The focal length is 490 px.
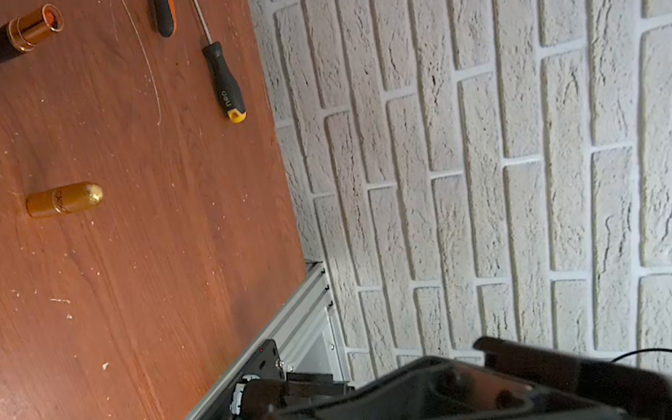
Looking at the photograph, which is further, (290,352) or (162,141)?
(290,352)

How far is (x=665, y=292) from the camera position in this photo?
27.14 inches

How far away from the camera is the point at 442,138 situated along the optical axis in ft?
2.371

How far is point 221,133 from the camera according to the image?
1.975 feet

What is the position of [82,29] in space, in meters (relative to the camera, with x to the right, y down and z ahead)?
(-0.222, -0.147, 0.419)

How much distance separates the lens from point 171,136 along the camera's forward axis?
51.4 centimetres

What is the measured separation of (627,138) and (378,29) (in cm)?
31.9

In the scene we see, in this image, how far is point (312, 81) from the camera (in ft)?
2.483

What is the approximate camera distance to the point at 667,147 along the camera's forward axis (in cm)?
64.8

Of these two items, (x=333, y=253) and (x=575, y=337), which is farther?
(x=333, y=253)

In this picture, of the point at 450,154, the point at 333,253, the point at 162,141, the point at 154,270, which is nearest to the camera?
the point at 154,270

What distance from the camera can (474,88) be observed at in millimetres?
693

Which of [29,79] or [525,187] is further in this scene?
[525,187]

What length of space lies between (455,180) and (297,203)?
0.799 feet

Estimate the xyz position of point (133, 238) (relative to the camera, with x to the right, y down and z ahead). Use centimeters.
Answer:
(-19.5, 2.5, 44.4)

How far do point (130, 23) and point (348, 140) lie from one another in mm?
366

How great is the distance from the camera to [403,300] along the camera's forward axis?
0.813 metres

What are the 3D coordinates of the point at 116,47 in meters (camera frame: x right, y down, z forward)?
(-0.208, -0.141, 0.453)

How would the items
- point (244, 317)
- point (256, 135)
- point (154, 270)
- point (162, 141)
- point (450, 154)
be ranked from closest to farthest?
point (154, 270) → point (162, 141) → point (244, 317) → point (256, 135) → point (450, 154)

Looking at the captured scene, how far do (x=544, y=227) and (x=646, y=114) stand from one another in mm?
155

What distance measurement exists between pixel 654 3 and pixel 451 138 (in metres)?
0.227

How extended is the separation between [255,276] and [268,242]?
0.186 ft

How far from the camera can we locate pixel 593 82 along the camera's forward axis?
25.73 inches
